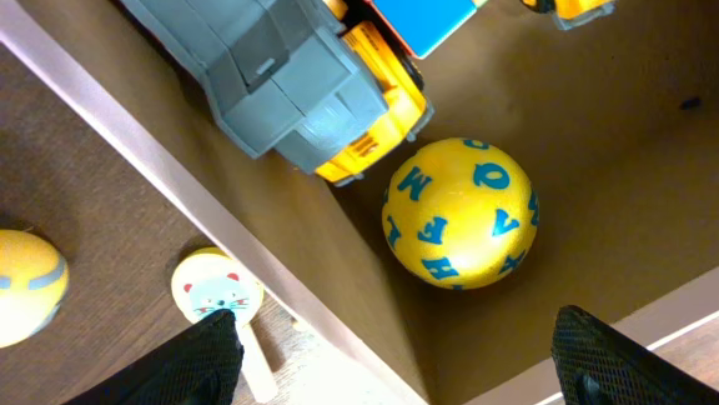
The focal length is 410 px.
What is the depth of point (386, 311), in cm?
15.6
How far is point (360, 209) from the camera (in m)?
0.209
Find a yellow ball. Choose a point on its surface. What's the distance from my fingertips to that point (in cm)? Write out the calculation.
Where the fingertips would meet: at (396, 329), depth ≈ 9.5 cm
Yellow ball: at (458, 199), depth ≈ 15.8 cm
Ahead = object depth - fingertip depth = 15.8 - 9.5 = 6.3 cm
Right of the fingertips ≈ 2.4 cm
Down from the fingertips ≈ -2.9 cm
Distance = √(ahead² + right² + down²) = √(6.3² + 2.4² + (-2.9)²) = 7.3 cm
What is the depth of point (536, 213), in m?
0.169
